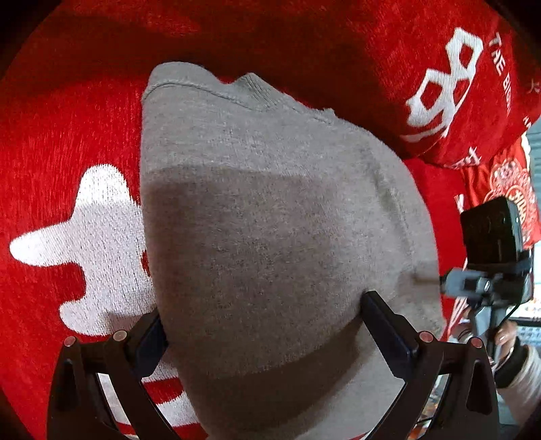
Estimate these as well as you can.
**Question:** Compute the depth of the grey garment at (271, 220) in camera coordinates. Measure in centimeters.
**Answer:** Approximately 10.0cm.

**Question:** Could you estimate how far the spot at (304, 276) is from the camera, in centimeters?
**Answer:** Around 10.1cm.

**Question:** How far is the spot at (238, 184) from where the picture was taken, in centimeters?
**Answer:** 9.6cm from the camera.

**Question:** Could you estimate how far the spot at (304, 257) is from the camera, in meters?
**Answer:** Depth: 0.103m.

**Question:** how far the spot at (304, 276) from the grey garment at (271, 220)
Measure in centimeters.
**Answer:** That's roughly 3.2cm.

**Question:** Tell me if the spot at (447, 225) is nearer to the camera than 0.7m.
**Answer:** yes

